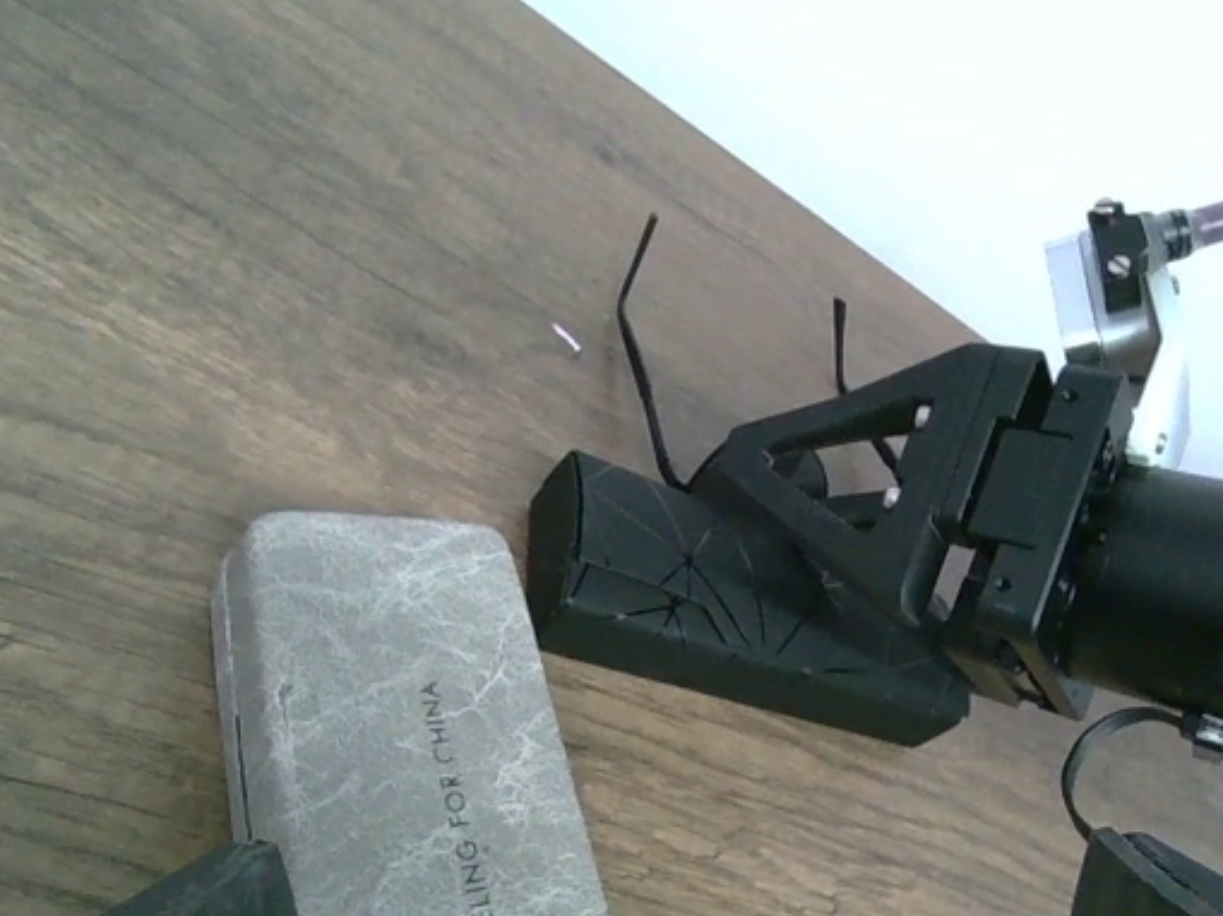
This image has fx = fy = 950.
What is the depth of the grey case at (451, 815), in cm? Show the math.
Real size: about 6.5 cm
Endpoints: (268, 838), (576, 801)
Apparent size = sqrt((576 - 268)^2 + (838 - 801)^2) = 310 px
Distance from the camera = focal length * real size / apparent size = 950 * 6.5 / 310 = 19.9 cm
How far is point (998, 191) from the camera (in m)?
0.580
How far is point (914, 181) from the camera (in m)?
0.578
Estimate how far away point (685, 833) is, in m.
0.271
